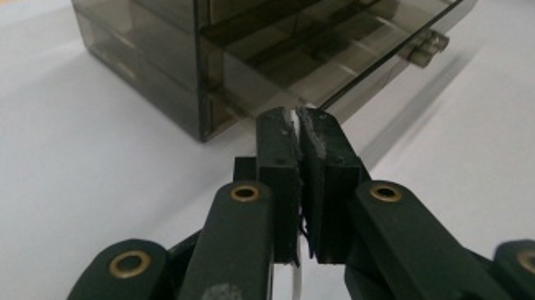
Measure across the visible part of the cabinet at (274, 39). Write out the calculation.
Actual span ≈ 23.6 cm
Edges: (82, 39), (442, 39)
Span in pixels = 442 − 82 = 360 px
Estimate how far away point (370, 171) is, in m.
0.20
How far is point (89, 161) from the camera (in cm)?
19.3
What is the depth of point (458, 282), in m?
0.05
